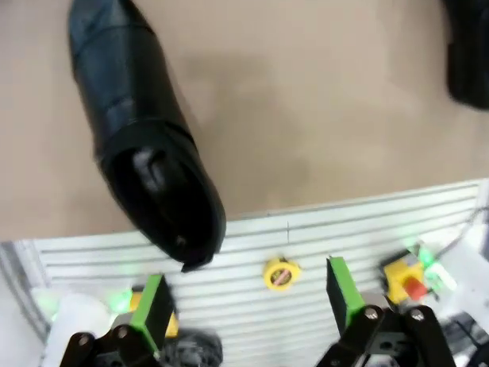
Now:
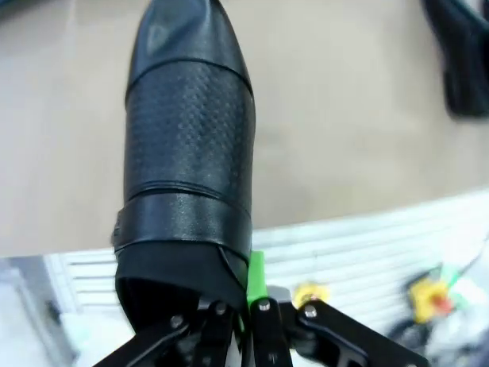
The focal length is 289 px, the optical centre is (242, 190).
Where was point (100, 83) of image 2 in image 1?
[44, 53]
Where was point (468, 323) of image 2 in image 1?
[441, 306]
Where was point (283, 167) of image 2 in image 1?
[252, 147]
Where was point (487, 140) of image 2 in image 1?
[486, 128]
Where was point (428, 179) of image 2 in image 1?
[417, 166]
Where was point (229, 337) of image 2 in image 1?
on the gripper
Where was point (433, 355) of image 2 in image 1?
hidden
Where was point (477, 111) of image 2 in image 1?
[482, 102]
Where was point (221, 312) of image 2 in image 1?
on the gripper
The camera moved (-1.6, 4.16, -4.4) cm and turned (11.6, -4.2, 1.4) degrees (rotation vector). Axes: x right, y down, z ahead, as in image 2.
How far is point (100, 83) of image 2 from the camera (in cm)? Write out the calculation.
Same point in image 1: (44, 53)
Lens distortion: too large to triangulate
Estimated depth: about 30.0 cm
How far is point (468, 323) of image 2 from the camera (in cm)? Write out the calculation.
Same point in image 1: (441, 306)
Lens distortion: too large to triangulate
Estimated depth: about 45.8 cm
